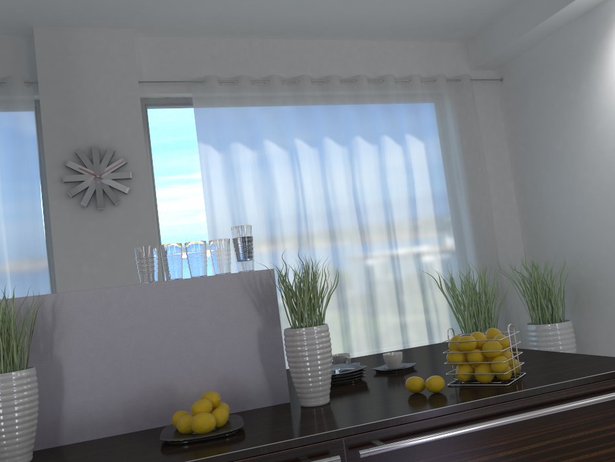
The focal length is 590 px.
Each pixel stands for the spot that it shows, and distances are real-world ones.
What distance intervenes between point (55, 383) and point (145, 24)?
12.4 feet

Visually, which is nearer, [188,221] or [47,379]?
[47,379]

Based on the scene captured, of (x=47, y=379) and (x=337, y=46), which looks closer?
(x=47, y=379)

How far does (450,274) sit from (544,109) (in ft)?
6.08

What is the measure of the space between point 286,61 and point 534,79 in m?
2.35

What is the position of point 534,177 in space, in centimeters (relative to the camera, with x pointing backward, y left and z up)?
(-572, -220, 51)

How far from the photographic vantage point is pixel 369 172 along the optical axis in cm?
543

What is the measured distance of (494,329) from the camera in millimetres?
1946

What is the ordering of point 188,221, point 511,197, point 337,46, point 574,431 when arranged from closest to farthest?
point 574,431 → point 188,221 → point 337,46 → point 511,197

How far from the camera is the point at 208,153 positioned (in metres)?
5.01

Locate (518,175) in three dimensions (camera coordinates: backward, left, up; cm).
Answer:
(-593, -212, 55)

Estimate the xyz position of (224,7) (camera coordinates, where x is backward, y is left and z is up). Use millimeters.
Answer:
(-4696, 657, 1771)

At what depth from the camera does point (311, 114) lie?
5293mm

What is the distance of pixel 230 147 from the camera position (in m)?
5.07

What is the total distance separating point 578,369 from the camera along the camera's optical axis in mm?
1892

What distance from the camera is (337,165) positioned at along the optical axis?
5347mm

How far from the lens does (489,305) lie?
5.04 metres

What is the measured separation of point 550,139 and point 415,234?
1.53 m

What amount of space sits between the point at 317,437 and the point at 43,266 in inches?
143

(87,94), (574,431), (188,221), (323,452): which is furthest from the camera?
(188,221)

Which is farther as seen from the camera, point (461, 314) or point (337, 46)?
point (337, 46)

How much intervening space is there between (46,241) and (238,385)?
11.0 ft

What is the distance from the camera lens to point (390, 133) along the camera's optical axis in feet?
18.3
